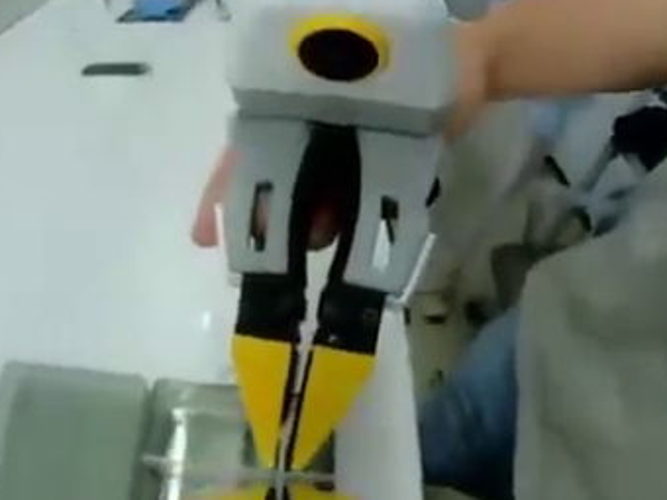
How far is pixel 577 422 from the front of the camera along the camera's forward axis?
0.215 metres

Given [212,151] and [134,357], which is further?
[212,151]

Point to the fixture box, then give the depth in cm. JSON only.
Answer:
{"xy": [187, 465], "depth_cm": 24.0}

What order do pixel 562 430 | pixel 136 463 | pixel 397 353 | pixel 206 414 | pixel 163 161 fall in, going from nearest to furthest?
1. pixel 136 463
2. pixel 562 430
3. pixel 206 414
4. pixel 397 353
5. pixel 163 161

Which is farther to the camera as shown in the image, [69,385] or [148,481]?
[69,385]

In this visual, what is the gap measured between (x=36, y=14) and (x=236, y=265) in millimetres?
1201

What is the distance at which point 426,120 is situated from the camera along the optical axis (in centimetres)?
12.2

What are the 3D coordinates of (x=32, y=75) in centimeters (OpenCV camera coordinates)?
(-50.2, -33.2, 54.2)

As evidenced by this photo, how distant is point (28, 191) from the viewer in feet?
1.204

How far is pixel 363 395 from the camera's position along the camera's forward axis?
0.312 meters

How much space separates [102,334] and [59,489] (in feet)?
0.429

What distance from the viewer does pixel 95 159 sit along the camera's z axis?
16.51 inches

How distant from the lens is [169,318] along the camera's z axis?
0.313 meters

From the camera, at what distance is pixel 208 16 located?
82.2 centimetres

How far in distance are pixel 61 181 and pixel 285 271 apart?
1.252 ft

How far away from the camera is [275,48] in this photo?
0.327ft

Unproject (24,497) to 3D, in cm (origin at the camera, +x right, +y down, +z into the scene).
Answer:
(-19.5, 15.4, 17.6)

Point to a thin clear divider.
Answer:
[285,479]

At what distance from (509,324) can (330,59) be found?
1.188 feet
